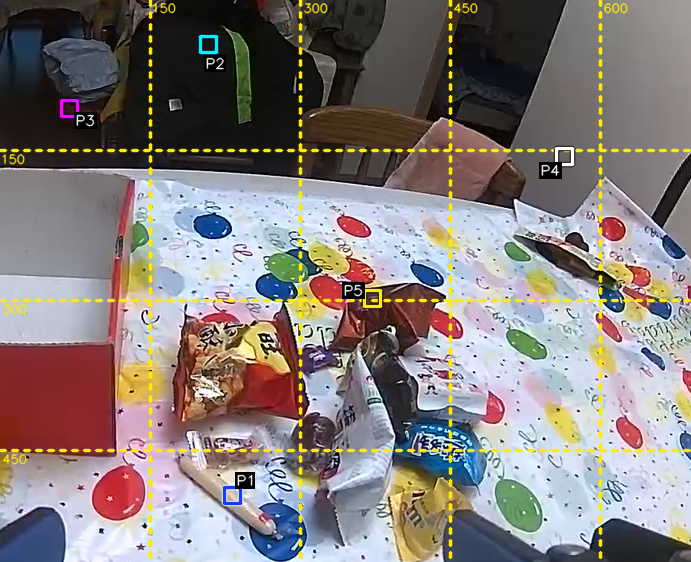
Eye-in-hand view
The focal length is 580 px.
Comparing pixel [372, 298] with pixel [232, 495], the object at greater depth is pixel [372, 298].
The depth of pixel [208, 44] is 1826 mm.
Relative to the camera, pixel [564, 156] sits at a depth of 1250 mm.
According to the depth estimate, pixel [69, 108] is 2306 mm from the camera.
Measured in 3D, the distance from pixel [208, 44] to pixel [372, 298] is 1625 mm.
